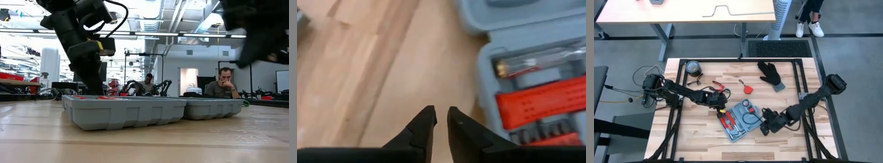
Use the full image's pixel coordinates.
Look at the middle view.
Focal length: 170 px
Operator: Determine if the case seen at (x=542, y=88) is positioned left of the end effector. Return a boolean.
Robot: False
